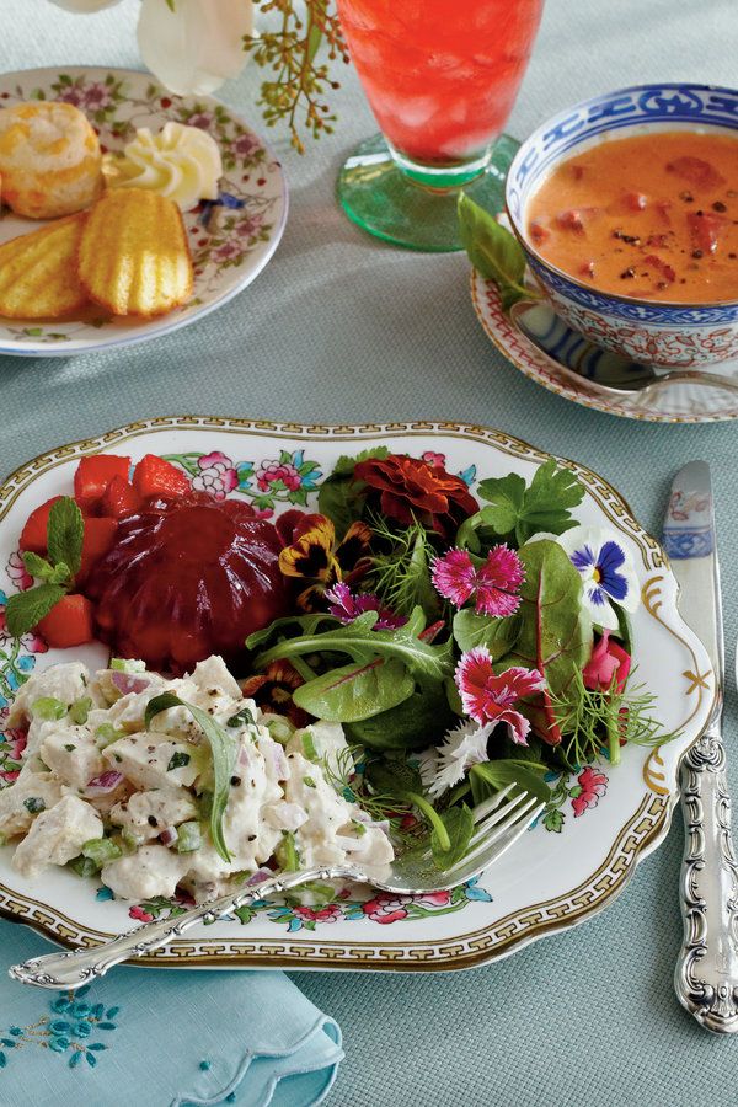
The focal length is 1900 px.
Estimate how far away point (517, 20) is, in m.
0.784
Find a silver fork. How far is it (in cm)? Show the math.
Position in the image: (389, 877)
Endpoints: (16, 977), (540, 811)
Span in the image = √((540 - 16)² + (977 - 811)²) = 550 px
Real span ≈ 17.2 cm
Depth = focal length · real span / span in the image = 1900 · 17.2 / 550 = 59.4 cm
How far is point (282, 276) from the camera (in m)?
0.864
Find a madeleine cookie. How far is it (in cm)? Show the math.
Position in the image: (135, 253)
Endpoints: (119, 188), (150, 315)
Span in the image = √((150 - 119)² + (315 - 188)²) = 131 px
Real span ≈ 5.6 cm
Depth = focal length · real span / span in the image = 1900 · 5.6 / 131 = 81.2 cm
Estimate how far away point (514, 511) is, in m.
0.674
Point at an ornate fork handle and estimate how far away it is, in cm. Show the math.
Position in the image: (148, 936)
Endpoints: (22, 983), (352, 872)
Span in the image = √((352 - 22)² + (983 - 872)²) = 348 px
Real span ≈ 10.3 cm
Depth = focal length · real span / span in the image = 1900 · 10.3 / 348 = 56.2 cm
